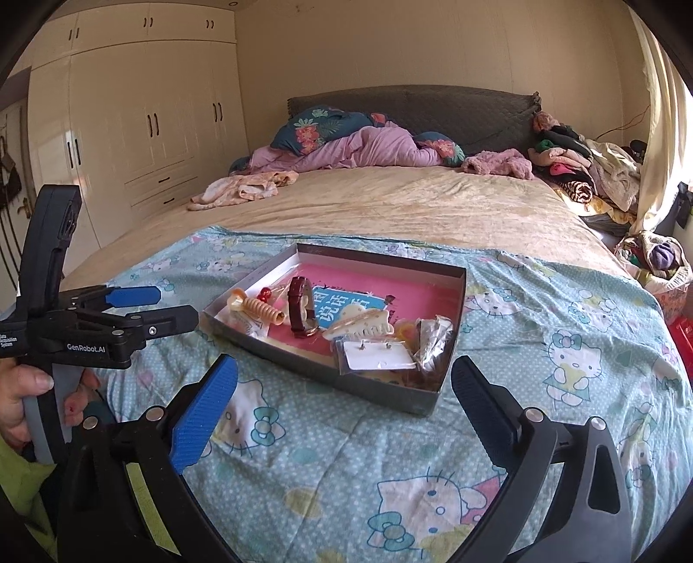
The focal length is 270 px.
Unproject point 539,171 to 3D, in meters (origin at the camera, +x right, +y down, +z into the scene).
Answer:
(1.260, -0.732, 1.257)

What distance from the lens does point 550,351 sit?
0.240 meters

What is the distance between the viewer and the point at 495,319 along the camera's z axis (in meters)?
0.311

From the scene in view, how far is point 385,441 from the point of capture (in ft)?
0.674

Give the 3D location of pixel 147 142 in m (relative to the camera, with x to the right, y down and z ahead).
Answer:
(-1.648, -1.193, 1.527)

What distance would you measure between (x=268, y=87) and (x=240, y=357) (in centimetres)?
292.0

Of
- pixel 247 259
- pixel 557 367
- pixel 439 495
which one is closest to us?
pixel 439 495

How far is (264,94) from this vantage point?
220.1 centimetres

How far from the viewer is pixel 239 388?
0.260 m

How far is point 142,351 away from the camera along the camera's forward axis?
30.1 centimetres

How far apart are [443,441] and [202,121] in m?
2.905

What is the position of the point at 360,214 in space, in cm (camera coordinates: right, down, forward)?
(4.4, -19.1, 70.6)

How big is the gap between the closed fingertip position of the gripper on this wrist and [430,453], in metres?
0.142

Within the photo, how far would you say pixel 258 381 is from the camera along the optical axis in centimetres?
26.7

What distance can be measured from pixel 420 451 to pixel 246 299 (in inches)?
10.43

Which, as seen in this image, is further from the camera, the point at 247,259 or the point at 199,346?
the point at 247,259

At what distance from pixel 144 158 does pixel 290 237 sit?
2049mm

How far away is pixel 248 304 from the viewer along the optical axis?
319 millimetres

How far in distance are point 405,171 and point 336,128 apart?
501 millimetres

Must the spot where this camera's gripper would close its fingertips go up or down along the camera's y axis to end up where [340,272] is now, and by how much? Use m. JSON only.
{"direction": "up", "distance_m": 0.056}

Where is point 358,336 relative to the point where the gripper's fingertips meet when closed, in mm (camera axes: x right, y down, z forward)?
(14, 18, 147)

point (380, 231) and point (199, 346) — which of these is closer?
point (199, 346)

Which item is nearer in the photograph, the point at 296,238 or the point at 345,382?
the point at 345,382

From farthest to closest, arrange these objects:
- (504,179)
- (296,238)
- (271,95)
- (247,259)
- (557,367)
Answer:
(271,95) → (504,179) → (296,238) → (247,259) → (557,367)

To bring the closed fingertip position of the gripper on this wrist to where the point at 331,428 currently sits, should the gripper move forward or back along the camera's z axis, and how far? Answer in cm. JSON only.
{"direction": "forward", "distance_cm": 9.2}

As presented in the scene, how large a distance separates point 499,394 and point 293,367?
226 mm

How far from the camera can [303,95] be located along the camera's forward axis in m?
2.083
